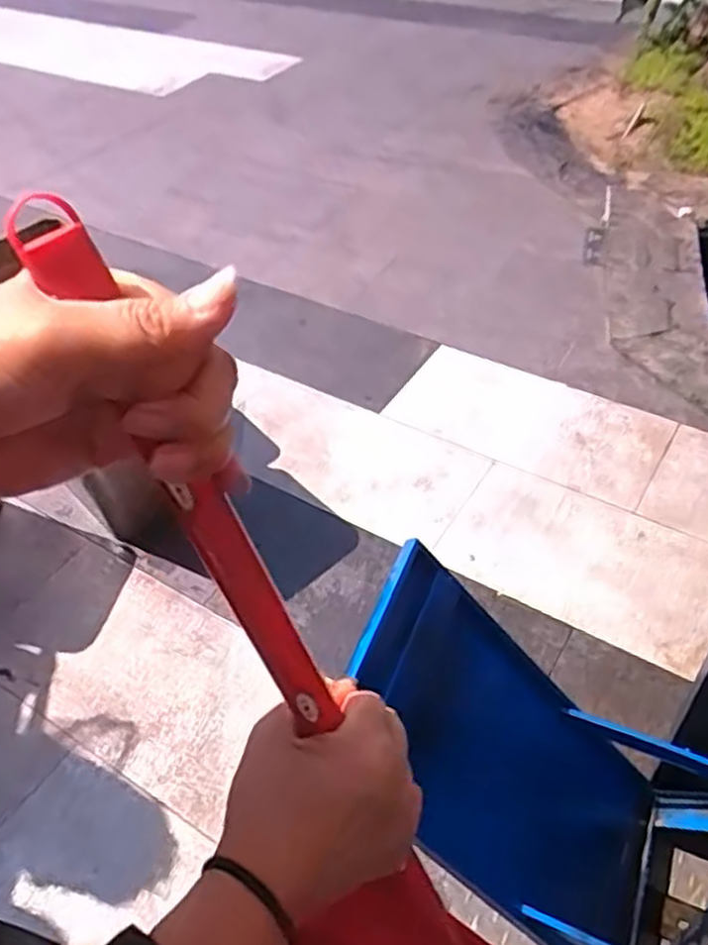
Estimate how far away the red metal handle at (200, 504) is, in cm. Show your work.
Edges: (22, 194), (333, 730)
Real span ≈ 24.5 cm
Span in pixels = sqrt((333 - 22)^2 + (730 - 194)^2) = 620 px
Focal length ≈ 740 px
Depth = focal length * real span / span in pixels = 740 * 24.5 / 620 = 29.2 cm
